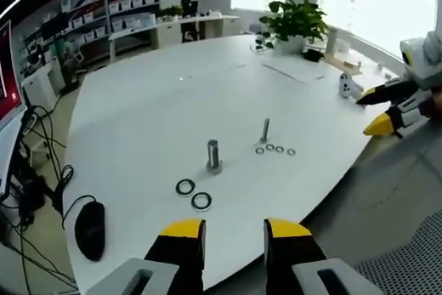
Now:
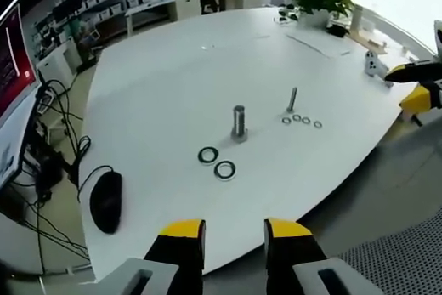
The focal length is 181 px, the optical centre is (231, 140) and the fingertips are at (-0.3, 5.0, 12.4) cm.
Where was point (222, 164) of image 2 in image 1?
[199, 196]
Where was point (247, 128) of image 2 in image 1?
[222, 160]
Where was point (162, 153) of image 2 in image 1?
[142, 185]
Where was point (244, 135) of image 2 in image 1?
[219, 167]
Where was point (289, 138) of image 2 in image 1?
[262, 167]
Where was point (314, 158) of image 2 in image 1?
[288, 185]
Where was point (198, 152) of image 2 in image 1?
[176, 184]
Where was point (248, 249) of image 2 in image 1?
[234, 270]
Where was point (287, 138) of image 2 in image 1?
[261, 167]
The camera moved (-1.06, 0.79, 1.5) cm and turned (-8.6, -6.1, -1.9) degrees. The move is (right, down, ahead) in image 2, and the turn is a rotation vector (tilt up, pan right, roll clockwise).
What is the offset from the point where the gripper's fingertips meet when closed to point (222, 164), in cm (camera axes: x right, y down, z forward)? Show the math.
Match in image 1: (199, 196)
Lens distortion: small
With the camera's turn undone = (199, 196) rotated by (8.6, 6.1, 1.9) degrees = (218, 166)
Disparity in x = 218 − 222 = -4 px, too small to triangulate
Depth ≈ 29.2 cm
Right of the camera = (x − centre x) × depth ÷ focal length = (222 − 231) × 29.2 ÷ 181 = -1.5 cm
Down from the camera = (y − centre y) × depth ÷ focal length = (164 − 140) × 29.2 ÷ 181 = 3.9 cm
Offset = (right, down, depth) − fingertips = (-1.5, 3.9, 29.2) − (-0.3, 5.0, 12.4) = (-1.2, -1.1, 16.8) cm
Is that point where the fingertips would close? no
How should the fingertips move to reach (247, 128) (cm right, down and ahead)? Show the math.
Match in image 1: (222, 160)
Lens distortion: small
With the camera's turn undone = (222, 160) rotated by (8.6, 6.1, 1.9) degrees = (241, 133)
Disparity in x = 241 − 247 = -6 px, too small to triangulate
Depth ≈ 32.6 cm
Right of the camera = (x − centre x) × depth ÷ focal length = (247 − 231) × 32.6 ÷ 181 = 2.9 cm
Down from the camera = (y − centre y) × depth ÷ focal length = (128 − 140) × 32.6 ÷ 181 = -2.2 cm
Offset = (right, down, depth) − fingertips = (2.9, -2.2, 32.6) − (-0.3, 5.0, 12.4) = (3.2, -7.2, 20.2) cm
Is that point where the fingertips would close? no
